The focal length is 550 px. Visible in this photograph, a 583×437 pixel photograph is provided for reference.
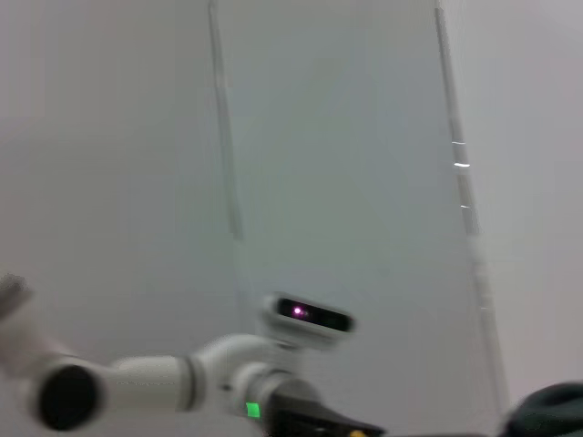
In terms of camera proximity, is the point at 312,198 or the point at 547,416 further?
the point at 312,198

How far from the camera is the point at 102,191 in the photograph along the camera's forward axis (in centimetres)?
80.5

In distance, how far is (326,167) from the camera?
0.886 metres

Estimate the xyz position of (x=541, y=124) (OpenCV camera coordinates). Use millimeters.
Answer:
(374, -147, 854)

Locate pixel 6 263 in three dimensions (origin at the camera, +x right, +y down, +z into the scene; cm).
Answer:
(-40.0, 6.0, 76.6)

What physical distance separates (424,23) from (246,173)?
0.409 m

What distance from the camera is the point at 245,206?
850mm

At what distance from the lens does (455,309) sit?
2.976ft

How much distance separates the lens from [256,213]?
85.2 cm

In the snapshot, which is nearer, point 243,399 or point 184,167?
point 243,399

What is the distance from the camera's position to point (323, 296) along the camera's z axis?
86.0 centimetres

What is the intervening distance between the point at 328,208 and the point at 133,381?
1.466ft

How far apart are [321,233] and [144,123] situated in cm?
31.7

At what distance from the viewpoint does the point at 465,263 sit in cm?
92.0

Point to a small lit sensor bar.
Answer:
(310,314)

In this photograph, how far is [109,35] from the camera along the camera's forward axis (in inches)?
32.74

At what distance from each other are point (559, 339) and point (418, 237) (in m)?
0.257
